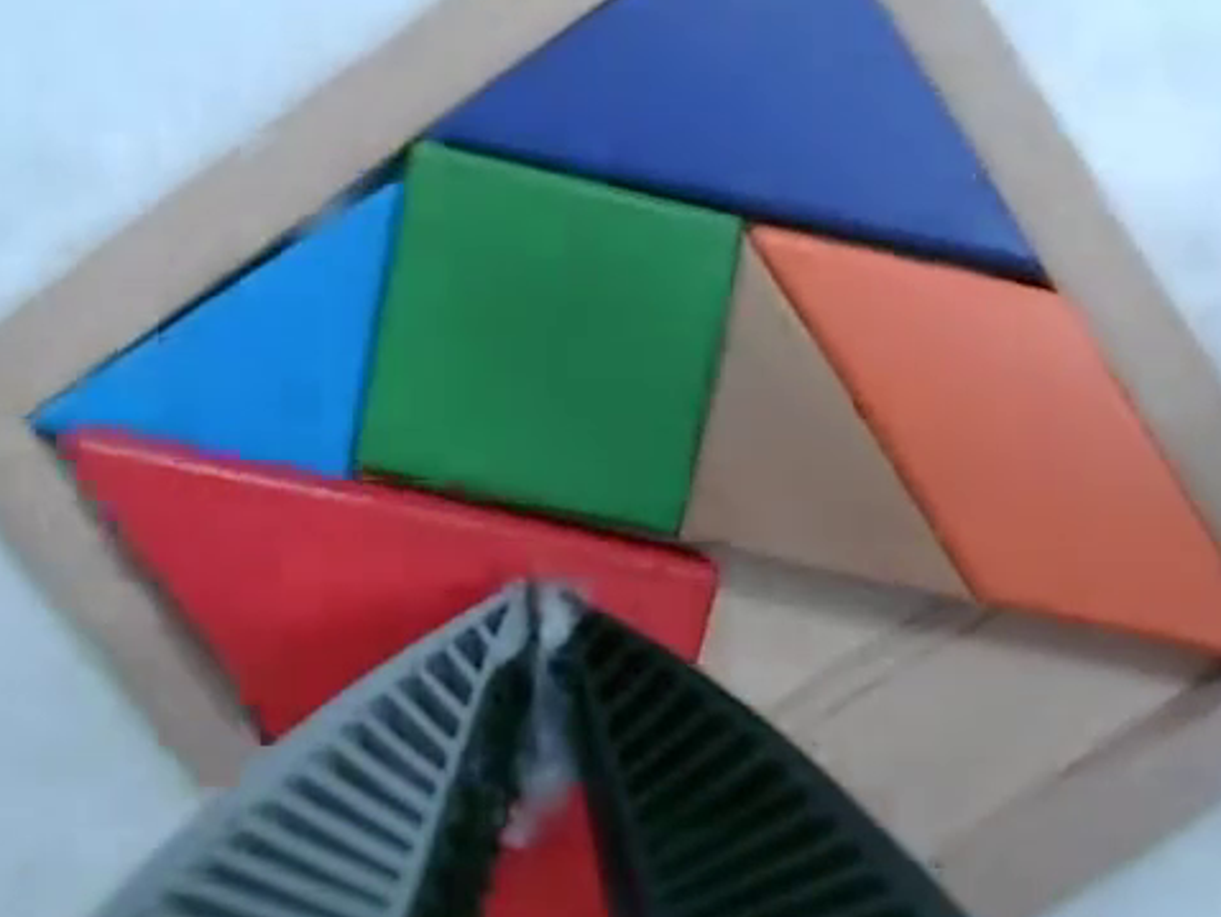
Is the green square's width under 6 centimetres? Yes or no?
Yes
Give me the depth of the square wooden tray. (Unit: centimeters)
Roughly 11.5 centimetres from the viewpoint.
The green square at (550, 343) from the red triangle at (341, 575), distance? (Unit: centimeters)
roughly 3.3 centimetres
